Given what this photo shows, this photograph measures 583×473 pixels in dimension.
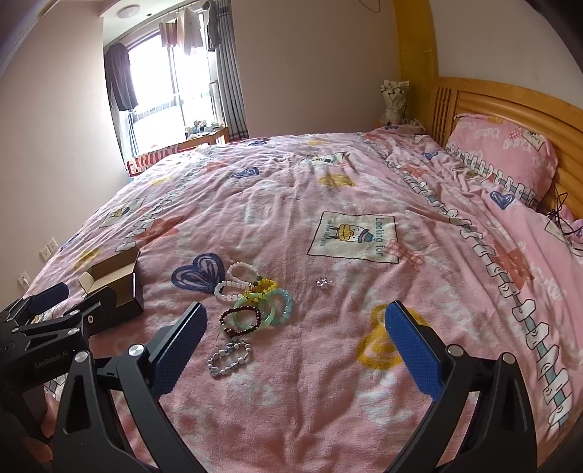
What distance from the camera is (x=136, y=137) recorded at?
92.85 inches

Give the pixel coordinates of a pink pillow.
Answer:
(502, 153)

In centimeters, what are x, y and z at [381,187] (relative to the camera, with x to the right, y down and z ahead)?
(27.7, -16.7, 65.7)

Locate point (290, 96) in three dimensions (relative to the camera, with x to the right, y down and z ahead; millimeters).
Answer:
(-26, -1288, 1709)

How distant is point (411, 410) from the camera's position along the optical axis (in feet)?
0.614

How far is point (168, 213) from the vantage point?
0.648 metres

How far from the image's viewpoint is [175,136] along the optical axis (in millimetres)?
2452

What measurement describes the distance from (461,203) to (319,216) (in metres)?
0.475

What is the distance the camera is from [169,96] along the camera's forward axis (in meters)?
2.166

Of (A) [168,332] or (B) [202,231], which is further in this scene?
(B) [202,231]

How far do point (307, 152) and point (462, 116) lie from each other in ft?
3.145

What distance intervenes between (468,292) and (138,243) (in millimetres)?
800

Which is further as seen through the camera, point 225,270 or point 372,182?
point 372,182

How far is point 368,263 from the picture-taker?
40.7 centimetres

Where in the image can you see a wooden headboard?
(491, 102)

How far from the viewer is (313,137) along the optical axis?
129.9cm

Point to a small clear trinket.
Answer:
[323,282]

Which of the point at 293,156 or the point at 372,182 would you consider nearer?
the point at 372,182

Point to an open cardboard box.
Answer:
(116,287)

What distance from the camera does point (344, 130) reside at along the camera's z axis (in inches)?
72.79

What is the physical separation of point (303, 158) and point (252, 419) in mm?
995
